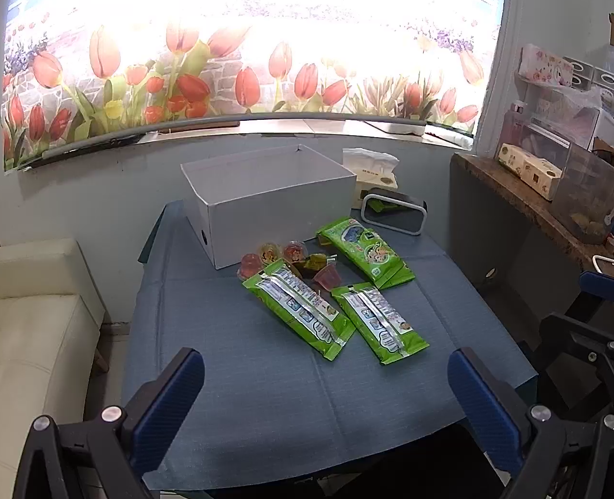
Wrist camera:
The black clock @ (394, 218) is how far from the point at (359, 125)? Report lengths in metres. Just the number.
0.437
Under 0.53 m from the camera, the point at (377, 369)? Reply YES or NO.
YES.
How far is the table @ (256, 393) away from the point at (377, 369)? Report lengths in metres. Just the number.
0.154
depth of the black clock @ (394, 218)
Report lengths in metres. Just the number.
0.601
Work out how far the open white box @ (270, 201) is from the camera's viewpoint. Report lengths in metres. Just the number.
0.462
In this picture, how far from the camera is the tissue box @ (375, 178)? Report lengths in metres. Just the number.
0.640
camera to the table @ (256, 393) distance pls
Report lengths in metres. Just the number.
0.307
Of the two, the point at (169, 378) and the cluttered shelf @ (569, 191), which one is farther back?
cluttered shelf @ (569, 191)
